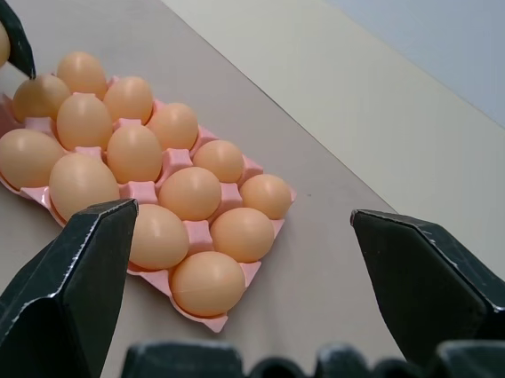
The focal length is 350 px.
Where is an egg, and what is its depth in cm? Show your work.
Position in the image: (209, 281)
Opposite edges: (170, 284), (244, 284)
Size in the image = 244 − 170 = 74 px
Real size ≈ 4.4 cm
Depth = focal length × real size ÷ size in the image = 350 × 4.4 ÷ 74 = 20.8 cm
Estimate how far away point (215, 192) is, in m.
0.24
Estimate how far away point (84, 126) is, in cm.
24.5
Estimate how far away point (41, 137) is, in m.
0.22
